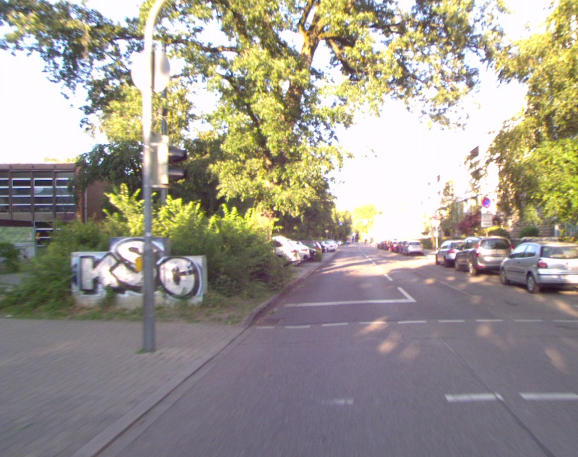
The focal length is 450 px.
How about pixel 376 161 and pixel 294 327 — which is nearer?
pixel 294 327

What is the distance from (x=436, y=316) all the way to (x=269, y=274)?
4.67 meters

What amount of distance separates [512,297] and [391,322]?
665 cm

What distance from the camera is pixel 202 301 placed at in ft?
31.5

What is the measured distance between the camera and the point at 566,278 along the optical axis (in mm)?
10884

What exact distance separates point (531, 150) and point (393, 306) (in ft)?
42.9

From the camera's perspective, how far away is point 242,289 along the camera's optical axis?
1134cm

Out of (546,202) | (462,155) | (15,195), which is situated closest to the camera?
(546,202)

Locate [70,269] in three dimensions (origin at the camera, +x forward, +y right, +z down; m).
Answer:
(9.92, -4.40, 0.87)

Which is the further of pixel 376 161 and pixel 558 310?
pixel 376 161

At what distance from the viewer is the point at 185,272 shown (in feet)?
31.5

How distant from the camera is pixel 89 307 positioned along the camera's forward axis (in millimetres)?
9859

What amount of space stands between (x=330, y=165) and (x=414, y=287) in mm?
5991

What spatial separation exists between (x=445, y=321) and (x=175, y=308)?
5.90m

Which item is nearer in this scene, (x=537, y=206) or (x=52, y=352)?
(x=52, y=352)

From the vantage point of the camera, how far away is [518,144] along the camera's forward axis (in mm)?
19281

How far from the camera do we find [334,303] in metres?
11.7

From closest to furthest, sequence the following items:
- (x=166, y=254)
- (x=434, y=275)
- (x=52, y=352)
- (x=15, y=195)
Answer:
(x=52, y=352) → (x=166, y=254) → (x=434, y=275) → (x=15, y=195)

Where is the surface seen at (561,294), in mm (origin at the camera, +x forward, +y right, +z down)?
(10918, 7324, 1768)

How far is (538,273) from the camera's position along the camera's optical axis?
11224mm

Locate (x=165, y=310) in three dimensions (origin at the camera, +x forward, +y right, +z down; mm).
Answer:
(9658, -2467, 1720)

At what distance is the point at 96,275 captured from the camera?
9.82 meters

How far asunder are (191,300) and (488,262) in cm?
1258
